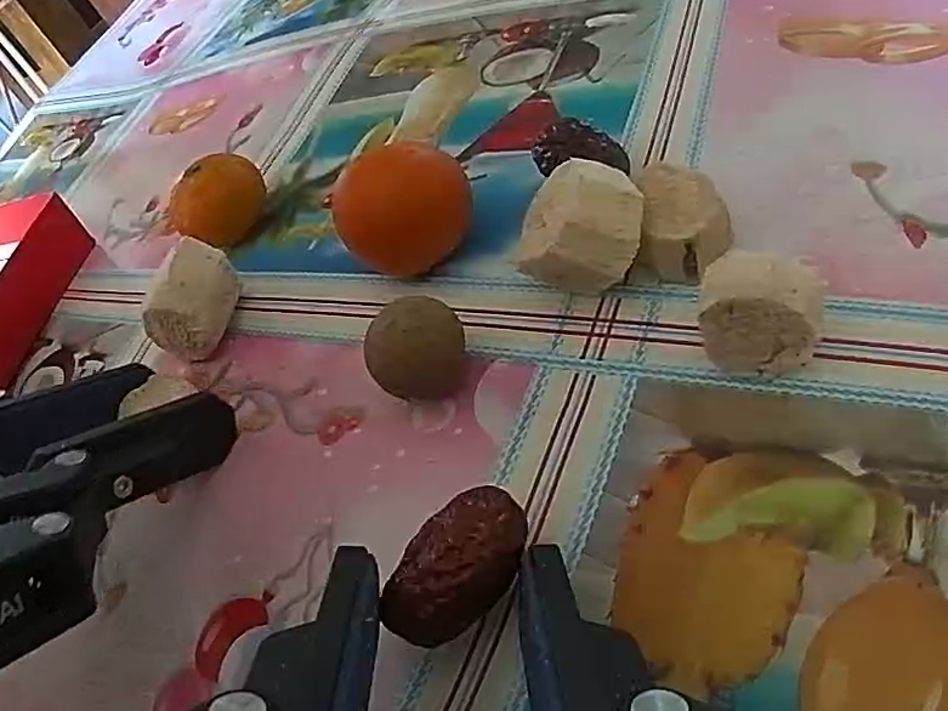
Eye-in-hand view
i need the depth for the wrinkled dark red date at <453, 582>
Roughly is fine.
11 cm
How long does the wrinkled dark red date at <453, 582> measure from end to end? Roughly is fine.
3 cm
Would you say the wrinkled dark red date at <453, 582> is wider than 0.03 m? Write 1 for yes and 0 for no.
0
